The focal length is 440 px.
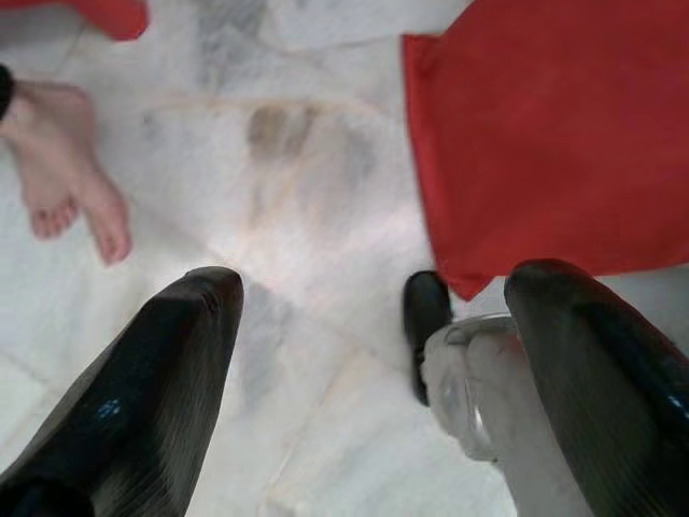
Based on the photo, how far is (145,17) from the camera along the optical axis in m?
0.682

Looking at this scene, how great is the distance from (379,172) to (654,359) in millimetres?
608

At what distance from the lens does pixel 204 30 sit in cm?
68.1

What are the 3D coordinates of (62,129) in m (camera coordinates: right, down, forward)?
(-0.335, -0.149, 0.521)

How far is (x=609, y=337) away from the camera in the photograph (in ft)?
0.217

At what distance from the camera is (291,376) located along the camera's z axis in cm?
65.7

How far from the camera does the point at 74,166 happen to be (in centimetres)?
53.3

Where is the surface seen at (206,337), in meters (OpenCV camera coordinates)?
(-0.024, 0.014, 0.075)

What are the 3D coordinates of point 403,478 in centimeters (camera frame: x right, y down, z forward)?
(8.4, 32.7, 64.1)

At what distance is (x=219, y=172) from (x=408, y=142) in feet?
0.951

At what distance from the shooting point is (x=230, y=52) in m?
0.676

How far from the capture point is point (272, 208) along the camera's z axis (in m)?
0.665

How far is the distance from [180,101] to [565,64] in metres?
0.541

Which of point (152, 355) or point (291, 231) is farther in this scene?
point (291, 231)

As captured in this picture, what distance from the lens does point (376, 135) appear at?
0.655 metres

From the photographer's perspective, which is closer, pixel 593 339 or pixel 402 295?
pixel 593 339

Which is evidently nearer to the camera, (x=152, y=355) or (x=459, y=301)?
(x=152, y=355)

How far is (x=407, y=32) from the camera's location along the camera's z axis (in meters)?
0.654

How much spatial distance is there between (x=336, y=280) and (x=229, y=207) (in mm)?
197

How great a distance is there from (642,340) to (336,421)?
0.635 metres

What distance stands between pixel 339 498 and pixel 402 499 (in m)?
0.092
